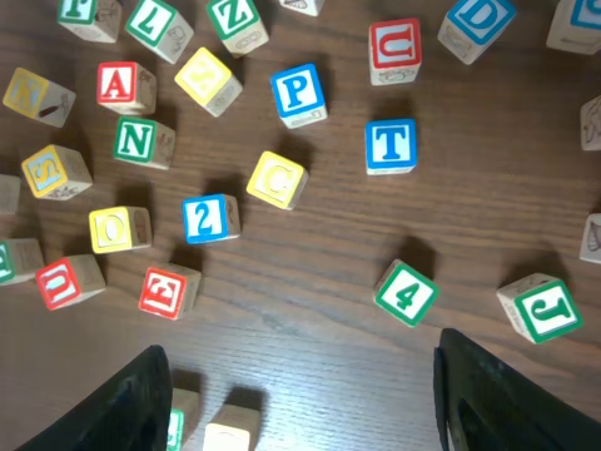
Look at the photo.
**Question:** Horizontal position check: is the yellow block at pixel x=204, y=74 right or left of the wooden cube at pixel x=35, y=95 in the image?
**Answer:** right

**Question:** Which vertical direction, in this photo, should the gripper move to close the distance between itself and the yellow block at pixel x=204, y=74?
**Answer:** up

